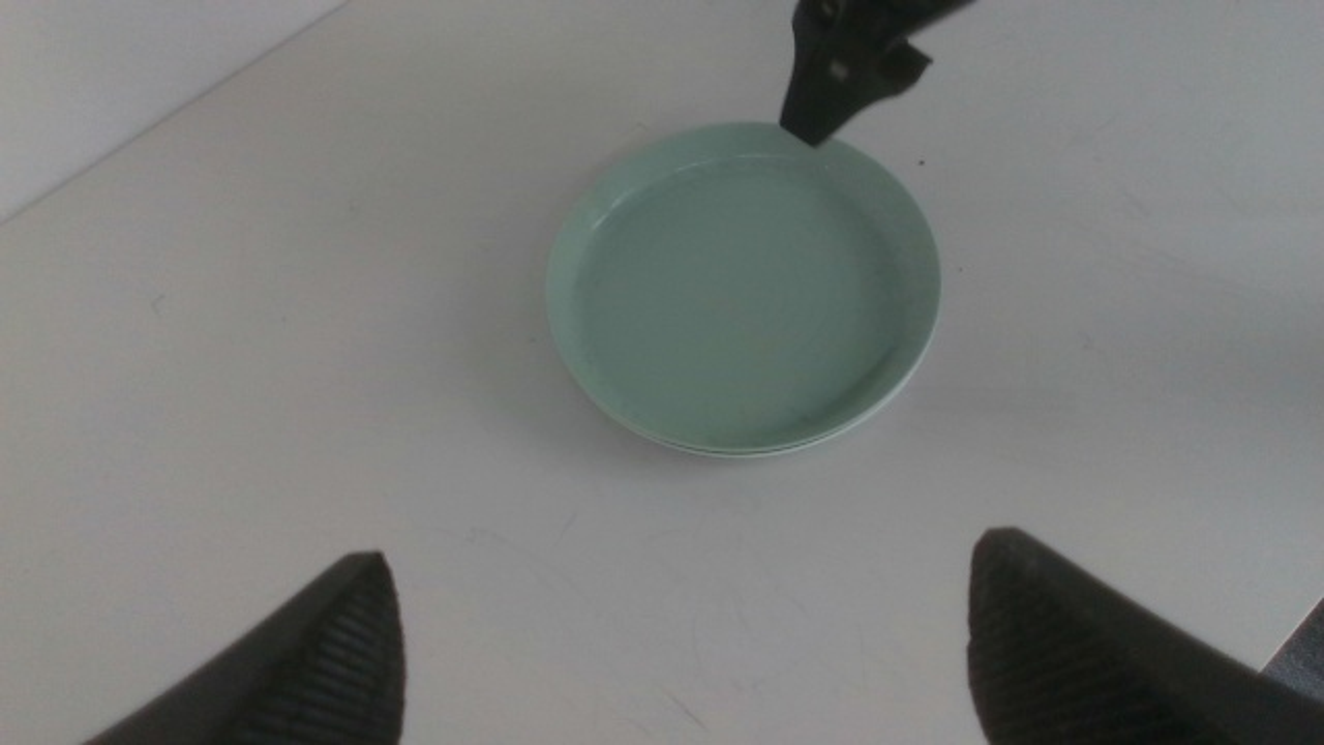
How wide must the gripper open to fit around the green bowl? Measure in cm.
19.2
Guess how far the green bowl is from the lens. Measure in cm.
47.3
